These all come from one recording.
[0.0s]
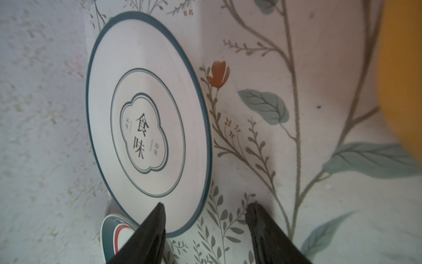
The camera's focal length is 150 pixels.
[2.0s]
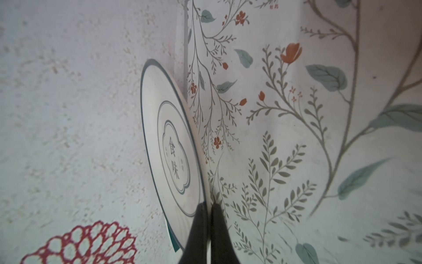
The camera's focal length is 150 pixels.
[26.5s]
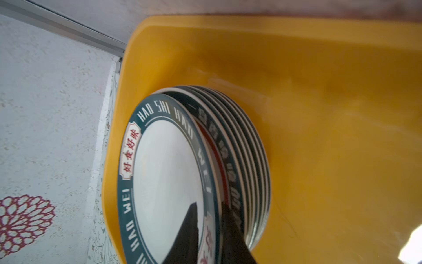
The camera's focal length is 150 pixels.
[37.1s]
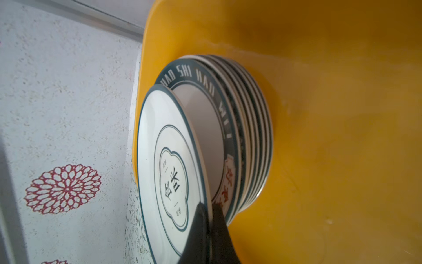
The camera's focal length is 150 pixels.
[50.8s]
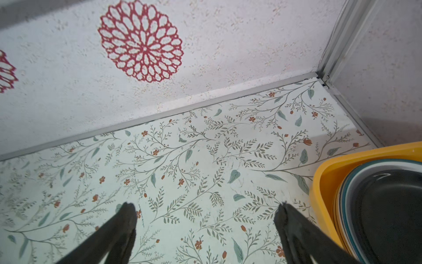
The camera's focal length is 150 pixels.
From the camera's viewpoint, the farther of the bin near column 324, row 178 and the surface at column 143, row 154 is the surface at column 143, row 154.
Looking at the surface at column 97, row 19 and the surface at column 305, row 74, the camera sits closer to the surface at column 97, row 19.
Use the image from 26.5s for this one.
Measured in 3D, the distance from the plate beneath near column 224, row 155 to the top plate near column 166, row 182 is 7.8 centimeters.
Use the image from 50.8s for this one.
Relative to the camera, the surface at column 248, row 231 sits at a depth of 26.0 centimeters.
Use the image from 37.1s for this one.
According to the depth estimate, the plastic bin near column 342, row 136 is 10.5 centimeters from the camera.
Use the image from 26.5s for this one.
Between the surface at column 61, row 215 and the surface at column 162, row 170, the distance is 53.2 centimeters.
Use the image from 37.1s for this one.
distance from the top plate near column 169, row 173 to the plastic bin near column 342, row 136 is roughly 15.1 centimeters
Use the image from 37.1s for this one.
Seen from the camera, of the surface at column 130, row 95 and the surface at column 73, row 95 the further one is the surface at column 130, row 95.
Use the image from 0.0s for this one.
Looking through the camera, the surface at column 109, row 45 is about 14.8 centimeters away.
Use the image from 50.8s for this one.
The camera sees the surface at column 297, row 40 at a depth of 37.0 centimeters.
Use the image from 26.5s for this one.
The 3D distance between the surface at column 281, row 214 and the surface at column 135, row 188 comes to 16.3 centimeters.
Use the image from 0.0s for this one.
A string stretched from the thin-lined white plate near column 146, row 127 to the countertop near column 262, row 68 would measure 10.9 centimeters.
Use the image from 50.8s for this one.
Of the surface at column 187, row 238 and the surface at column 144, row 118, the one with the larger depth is the surface at column 144, row 118.
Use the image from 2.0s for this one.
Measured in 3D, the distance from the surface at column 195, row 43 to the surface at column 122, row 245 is 35.1 centimeters.
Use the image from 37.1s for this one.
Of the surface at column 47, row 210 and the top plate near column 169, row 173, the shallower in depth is the top plate near column 169, row 173.
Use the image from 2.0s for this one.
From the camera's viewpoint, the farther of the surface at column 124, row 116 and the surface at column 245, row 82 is the surface at column 124, row 116.
